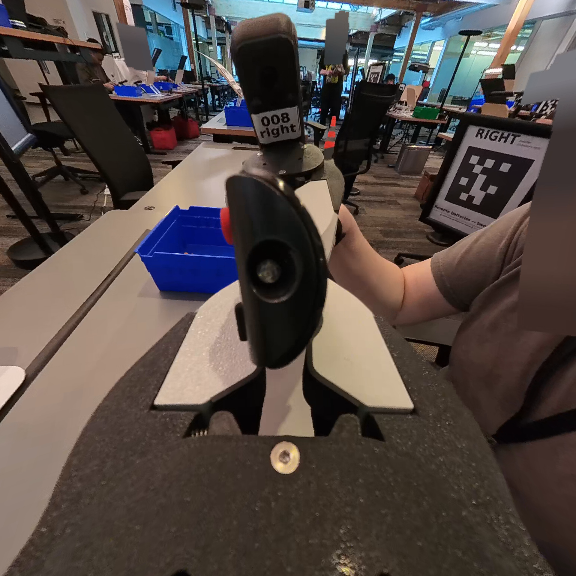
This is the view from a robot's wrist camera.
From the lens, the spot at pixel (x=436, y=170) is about 4.149 m away.
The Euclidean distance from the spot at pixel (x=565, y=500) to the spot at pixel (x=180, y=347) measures 0.380 m.
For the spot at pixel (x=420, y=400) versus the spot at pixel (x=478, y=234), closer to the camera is the spot at pixel (x=420, y=400).
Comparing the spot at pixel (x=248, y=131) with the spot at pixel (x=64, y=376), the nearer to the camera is the spot at pixel (x=64, y=376).
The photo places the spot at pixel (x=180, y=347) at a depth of 0.079 m.
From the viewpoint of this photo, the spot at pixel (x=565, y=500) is 0.229 m away.
